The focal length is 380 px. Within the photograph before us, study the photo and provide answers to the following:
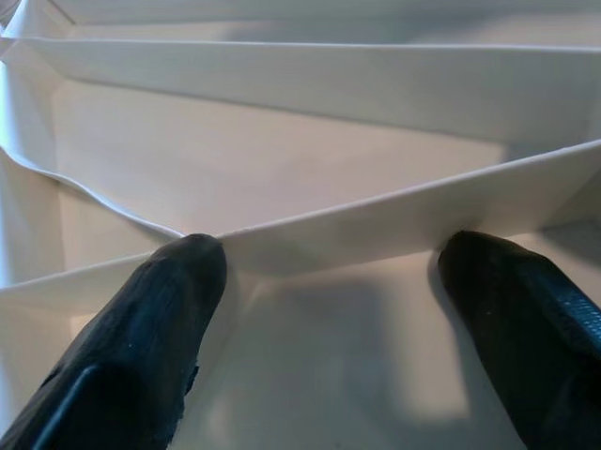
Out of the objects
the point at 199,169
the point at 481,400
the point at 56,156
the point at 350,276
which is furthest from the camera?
the point at 56,156

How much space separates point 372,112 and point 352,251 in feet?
0.163

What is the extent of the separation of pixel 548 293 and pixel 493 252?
0.049ft

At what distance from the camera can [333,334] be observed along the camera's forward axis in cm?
10.4

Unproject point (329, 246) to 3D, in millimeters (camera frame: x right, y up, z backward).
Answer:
(6, -6, -102)

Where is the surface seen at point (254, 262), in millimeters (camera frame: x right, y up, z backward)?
(-14, -11, -108)

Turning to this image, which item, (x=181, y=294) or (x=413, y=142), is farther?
(x=413, y=142)

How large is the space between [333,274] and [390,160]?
3.9 cm

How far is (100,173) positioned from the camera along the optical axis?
174 millimetres

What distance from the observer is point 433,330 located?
0.096m

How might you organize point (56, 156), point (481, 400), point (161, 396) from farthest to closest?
point (56, 156), point (481, 400), point (161, 396)

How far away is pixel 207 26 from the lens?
0.593 feet

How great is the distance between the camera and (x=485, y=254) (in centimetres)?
7.9

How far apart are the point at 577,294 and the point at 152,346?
7.0cm

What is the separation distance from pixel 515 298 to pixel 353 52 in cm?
8.3

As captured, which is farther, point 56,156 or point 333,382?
point 56,156

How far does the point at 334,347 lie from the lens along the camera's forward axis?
10.3 centimetres

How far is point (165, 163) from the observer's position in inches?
6.30

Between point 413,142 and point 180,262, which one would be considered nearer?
point 180,262

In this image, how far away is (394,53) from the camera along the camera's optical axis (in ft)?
0.359

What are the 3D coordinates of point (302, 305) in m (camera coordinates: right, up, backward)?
(-0.001, -0.023, -0.110)

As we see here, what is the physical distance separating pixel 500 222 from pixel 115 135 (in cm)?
17.0

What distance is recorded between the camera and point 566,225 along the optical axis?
0.311ft
